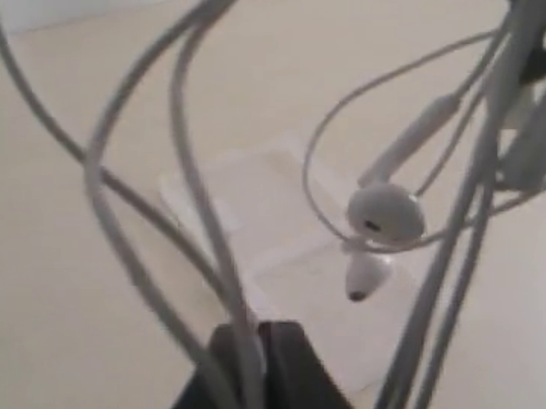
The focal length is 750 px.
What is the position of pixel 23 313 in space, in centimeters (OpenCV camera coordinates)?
(-13.5, 5.9, 40.4)

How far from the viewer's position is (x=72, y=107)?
53.2cm

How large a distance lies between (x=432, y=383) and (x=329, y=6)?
0.398 m

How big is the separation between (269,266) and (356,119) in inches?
6.68

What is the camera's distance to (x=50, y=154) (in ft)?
1.622

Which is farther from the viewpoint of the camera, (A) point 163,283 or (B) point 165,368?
(A) point 163,283

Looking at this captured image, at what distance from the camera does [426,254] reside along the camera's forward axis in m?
0.479

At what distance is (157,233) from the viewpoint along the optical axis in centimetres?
45.8

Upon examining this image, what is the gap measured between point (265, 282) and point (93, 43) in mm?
268

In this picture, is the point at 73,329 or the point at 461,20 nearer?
the point at 73,329

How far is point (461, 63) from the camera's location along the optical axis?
25.59 inches

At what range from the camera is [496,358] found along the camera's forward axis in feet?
1.413

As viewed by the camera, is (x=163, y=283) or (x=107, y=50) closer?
(x=163, y=283)

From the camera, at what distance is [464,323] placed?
17.50 inches

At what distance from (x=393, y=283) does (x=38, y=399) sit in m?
0.213

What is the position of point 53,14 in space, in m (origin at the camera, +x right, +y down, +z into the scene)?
(-0.180, -0.156, 0.608)

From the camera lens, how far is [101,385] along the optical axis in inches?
14.98

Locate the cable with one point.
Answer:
(196,114)
